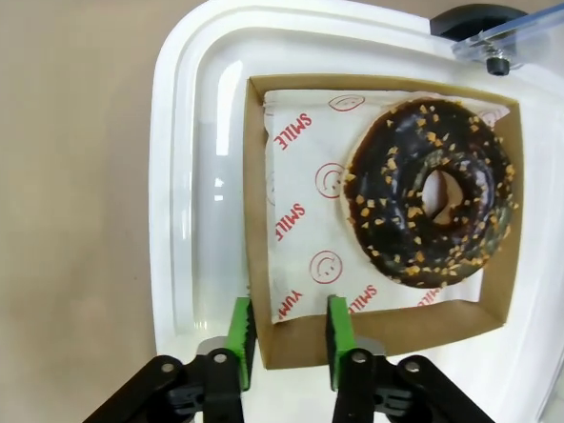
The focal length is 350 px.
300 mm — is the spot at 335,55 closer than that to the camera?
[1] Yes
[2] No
1
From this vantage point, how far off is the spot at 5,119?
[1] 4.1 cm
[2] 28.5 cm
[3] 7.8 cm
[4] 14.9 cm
4
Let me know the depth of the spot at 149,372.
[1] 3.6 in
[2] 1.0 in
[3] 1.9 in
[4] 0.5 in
1
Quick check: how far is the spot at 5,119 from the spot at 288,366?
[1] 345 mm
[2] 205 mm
2
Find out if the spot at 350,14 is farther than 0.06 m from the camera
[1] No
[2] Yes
2
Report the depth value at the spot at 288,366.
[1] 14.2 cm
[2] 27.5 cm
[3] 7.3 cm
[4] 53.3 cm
1
